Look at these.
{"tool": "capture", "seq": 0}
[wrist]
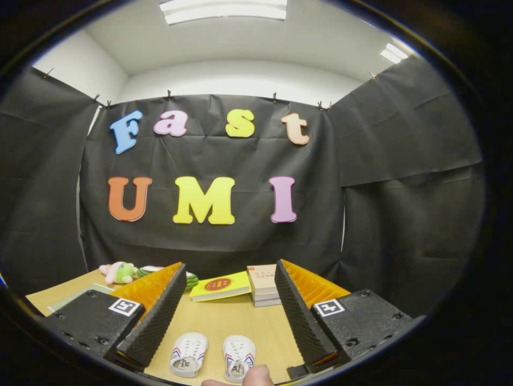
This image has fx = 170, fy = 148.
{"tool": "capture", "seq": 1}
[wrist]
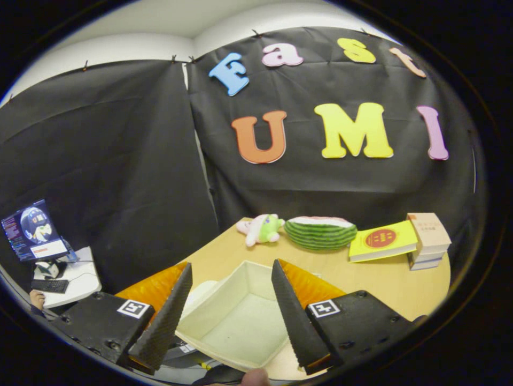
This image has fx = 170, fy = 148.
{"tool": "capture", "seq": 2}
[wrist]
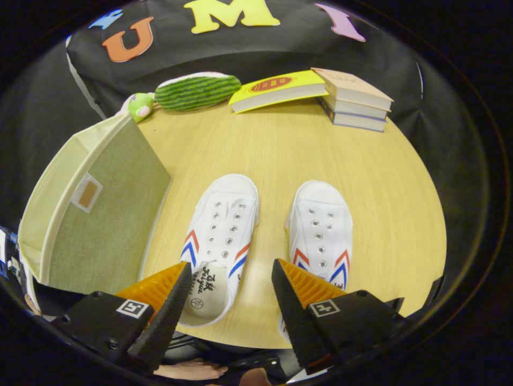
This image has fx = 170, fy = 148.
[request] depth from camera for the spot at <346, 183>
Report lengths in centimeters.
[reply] 28.6 cm
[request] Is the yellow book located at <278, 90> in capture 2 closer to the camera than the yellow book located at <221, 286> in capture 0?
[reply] Yes
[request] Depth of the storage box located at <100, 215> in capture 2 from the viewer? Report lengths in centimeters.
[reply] 14.7 cm
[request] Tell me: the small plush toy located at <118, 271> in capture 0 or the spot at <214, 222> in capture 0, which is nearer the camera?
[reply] The small plush toy located at <118, 271> in capture 0
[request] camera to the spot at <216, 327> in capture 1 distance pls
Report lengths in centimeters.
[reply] 33.0 cm
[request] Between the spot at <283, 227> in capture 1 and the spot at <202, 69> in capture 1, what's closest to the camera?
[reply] The spot at <283, 227> in capture 1
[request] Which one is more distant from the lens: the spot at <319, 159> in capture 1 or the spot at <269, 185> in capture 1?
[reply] The spot at <269, 185> in capture 1
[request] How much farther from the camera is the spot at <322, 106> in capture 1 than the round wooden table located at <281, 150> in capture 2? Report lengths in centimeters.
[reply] 42.6 cm
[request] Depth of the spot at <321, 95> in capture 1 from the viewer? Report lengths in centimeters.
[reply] 75.8 cm
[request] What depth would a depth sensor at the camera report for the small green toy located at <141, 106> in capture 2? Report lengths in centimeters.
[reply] 47.5 cm
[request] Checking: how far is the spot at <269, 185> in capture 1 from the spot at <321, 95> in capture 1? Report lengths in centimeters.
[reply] 67.5 cm
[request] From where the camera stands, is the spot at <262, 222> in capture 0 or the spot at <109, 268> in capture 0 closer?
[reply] The spot at <109, 268> in capture 0
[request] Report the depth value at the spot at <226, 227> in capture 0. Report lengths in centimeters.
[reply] 102.2 cm
